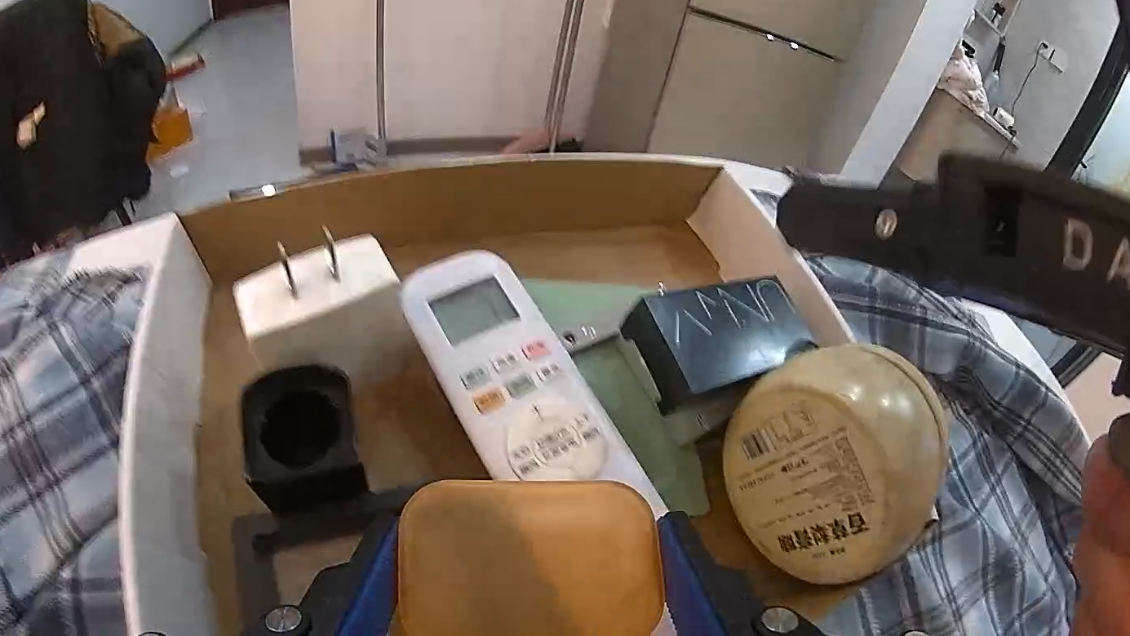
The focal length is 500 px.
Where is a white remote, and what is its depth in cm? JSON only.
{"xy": [530, 415], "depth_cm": 14.5}
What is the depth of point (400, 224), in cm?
18.5
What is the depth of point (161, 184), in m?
1.312
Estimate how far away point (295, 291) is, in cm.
12.2
